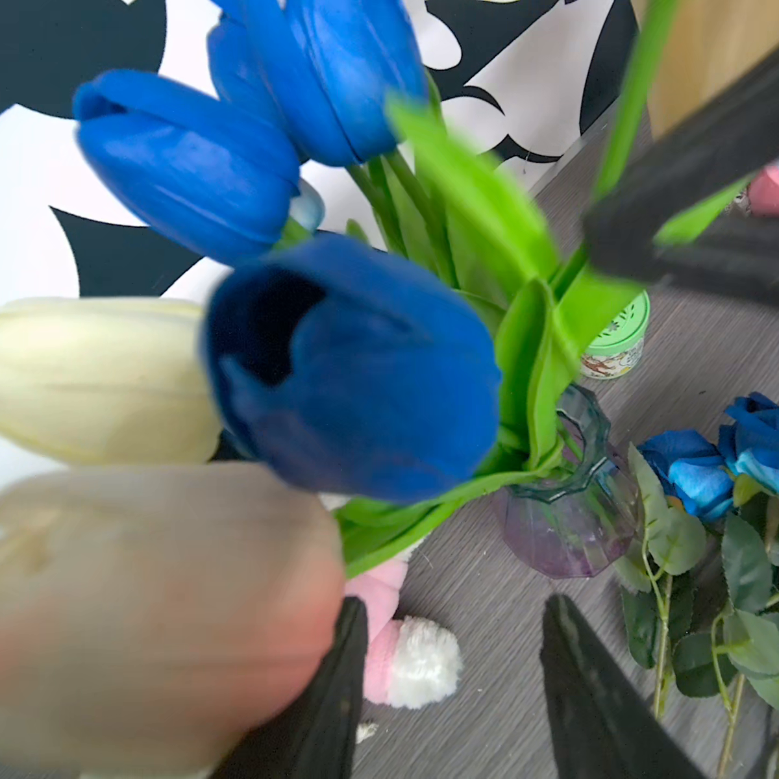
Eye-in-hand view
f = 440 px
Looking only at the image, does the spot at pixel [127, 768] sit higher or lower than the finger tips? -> lower
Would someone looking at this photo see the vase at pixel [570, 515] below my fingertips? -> no
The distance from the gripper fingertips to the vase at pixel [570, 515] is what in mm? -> 143
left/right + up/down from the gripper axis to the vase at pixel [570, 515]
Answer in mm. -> right by 64, then down by 72
